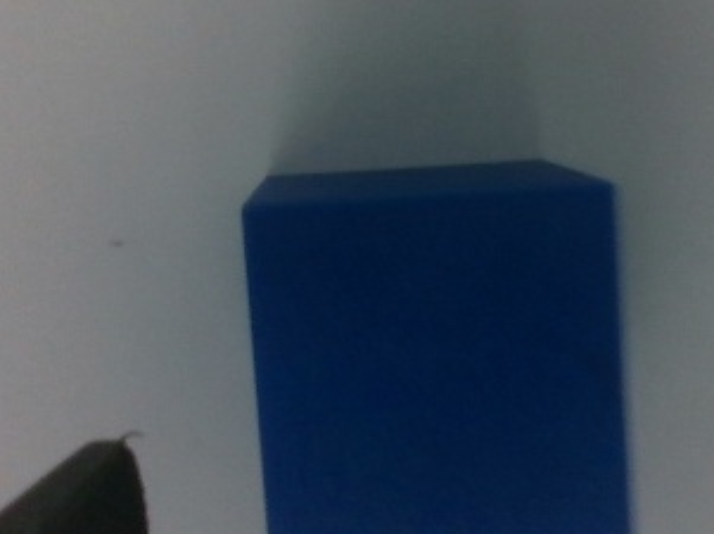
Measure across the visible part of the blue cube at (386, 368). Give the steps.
Real size ≈ 5.0 cm
Edges: (257, 378), (621, 350)
Size in pixels = sqrt((621 - 257)^2 + (378 - 350)^2) = 365 px
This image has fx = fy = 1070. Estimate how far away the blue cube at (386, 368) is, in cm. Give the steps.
Distance from the camera = focal length * real size / size in pixels = 1070 * 5.0 / 365 = 14.7 cm
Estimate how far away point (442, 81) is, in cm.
18.9
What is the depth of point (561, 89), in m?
0.191
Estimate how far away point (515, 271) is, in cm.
14.4
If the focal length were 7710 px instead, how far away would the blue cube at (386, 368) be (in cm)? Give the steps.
Distance from the camera = focal length * real size / size in pixels = 7710 * 5.0 / 365 = 105.6 cm
